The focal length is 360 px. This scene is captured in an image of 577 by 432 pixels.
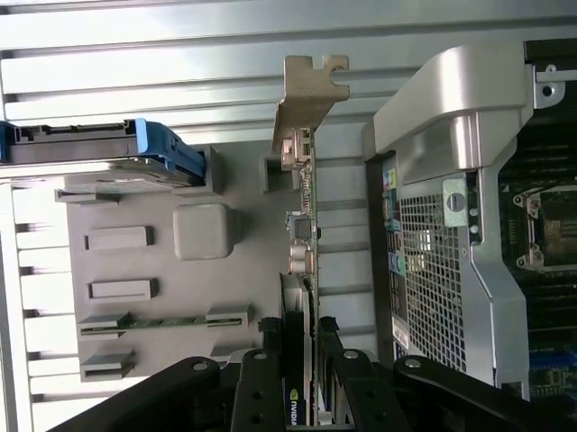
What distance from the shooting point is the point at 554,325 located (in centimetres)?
31.4

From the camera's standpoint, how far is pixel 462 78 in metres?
0.16

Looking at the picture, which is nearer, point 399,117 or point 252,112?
point 399,117

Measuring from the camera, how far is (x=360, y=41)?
0.33m

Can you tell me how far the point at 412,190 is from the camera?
251 mm

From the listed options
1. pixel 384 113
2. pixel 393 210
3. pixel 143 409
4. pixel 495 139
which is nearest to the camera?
pixel 143 409

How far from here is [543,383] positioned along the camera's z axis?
31.7cm

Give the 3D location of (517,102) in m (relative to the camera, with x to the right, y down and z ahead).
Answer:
(0.106, -0.055, 0.162)

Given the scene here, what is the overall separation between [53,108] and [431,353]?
14.99 inches

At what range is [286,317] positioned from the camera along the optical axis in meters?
0.14

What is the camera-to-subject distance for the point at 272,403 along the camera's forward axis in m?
0.08

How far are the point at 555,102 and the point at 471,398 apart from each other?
0.15 metres

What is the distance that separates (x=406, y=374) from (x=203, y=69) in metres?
0.31

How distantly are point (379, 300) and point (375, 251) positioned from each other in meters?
0.04

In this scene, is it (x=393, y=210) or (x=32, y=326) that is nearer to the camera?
(x=393, y=210)

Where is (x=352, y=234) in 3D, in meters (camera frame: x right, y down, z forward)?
(0.061, 0.013, 0.332)

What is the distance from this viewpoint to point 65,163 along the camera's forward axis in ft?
0.57
